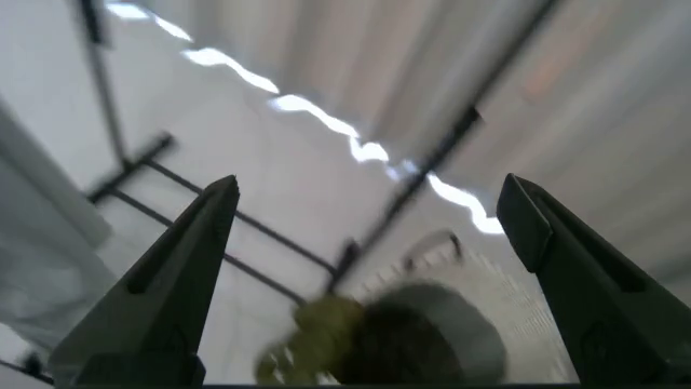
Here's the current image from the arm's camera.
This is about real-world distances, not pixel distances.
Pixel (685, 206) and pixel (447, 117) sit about 80 cm from each other.
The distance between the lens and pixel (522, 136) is 118 cm.
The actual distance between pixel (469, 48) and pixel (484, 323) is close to 78 cm.
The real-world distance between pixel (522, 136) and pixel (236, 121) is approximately 104 cm.
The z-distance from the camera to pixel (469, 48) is 104 cm.
